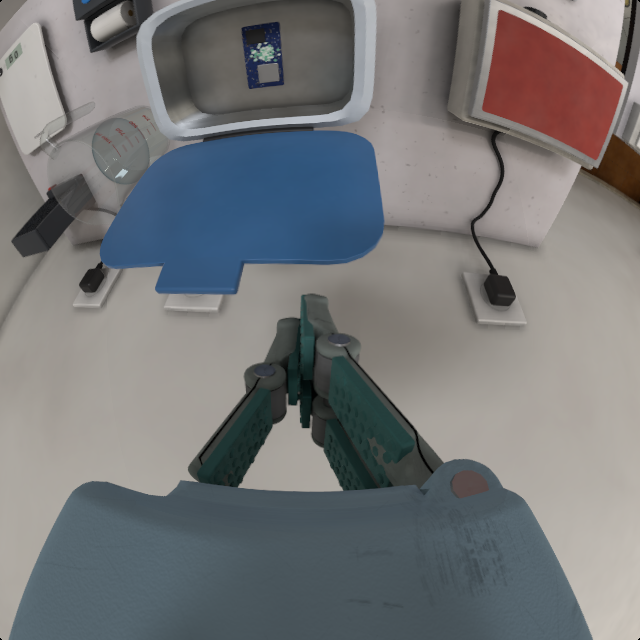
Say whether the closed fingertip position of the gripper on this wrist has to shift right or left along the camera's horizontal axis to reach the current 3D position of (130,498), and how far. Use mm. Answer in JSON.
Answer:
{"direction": "left", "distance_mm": 20}

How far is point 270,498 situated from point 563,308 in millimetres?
483

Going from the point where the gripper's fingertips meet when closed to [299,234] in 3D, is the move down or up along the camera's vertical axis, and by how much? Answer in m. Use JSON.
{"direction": "up", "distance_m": 0.058}

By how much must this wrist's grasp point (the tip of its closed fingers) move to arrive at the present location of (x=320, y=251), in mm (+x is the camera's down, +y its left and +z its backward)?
(-47, -9, -2)

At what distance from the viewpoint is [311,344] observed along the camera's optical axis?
0.093 metres

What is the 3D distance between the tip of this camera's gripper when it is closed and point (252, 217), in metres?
0.079

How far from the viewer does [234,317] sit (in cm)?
31.4

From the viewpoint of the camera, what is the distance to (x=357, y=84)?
0.152 meters

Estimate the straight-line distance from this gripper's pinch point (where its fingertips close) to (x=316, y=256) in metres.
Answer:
0.045

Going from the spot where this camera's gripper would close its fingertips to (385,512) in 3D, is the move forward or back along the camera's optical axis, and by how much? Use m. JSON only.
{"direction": "back", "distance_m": 0.096}

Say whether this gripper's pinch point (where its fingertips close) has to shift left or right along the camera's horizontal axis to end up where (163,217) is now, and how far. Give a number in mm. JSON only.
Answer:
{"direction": "left", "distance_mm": 95}

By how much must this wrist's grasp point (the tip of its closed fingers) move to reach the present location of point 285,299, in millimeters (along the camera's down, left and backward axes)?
(-38, 33, -197)

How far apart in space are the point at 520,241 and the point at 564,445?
1.153 feet

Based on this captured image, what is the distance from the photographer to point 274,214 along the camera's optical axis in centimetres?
14.4

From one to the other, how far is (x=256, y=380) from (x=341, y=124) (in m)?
0.209

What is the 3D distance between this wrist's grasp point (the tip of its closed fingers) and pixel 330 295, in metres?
0.205

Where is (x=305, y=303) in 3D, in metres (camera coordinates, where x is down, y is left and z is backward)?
(-0.007, 0.007, -0.122)

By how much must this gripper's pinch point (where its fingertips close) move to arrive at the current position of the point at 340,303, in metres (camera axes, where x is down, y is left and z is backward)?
(-0.033, -0.033, -0.192)

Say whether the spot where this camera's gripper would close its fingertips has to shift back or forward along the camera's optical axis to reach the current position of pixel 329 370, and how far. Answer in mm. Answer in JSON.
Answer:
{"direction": "back", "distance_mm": 45}

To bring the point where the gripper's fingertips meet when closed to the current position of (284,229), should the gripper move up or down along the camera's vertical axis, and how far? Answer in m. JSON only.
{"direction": "up", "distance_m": 0.062}
